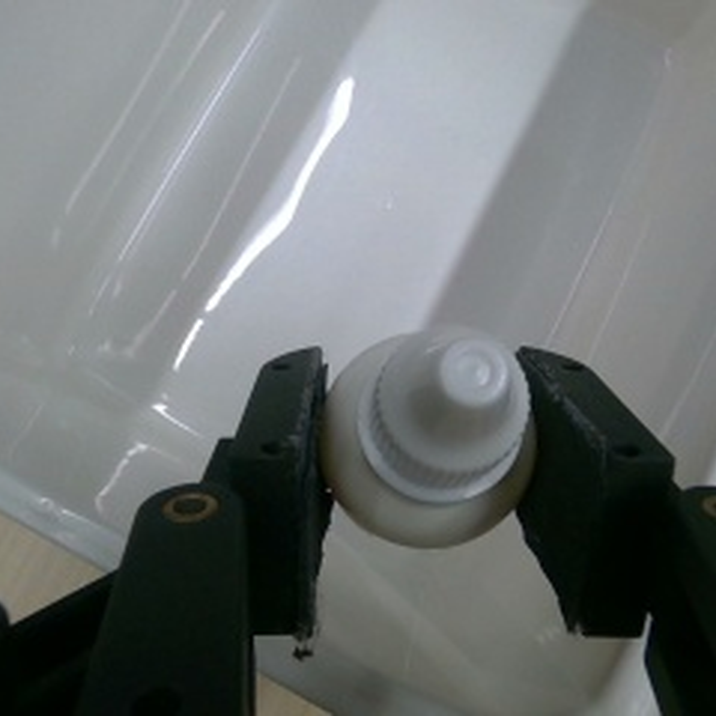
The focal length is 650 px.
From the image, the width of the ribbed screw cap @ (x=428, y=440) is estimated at 21 mm.
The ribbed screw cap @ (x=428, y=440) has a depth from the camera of 79 mm.
